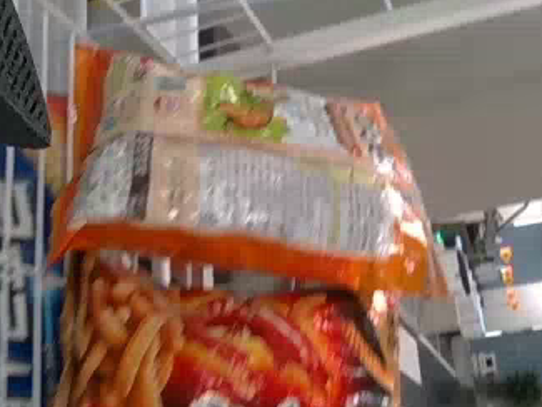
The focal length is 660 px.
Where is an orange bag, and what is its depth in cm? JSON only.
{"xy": [224, 170], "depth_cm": 36.0}
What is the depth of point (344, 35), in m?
0.460
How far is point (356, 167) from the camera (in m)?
0.394
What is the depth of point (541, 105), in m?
1.647
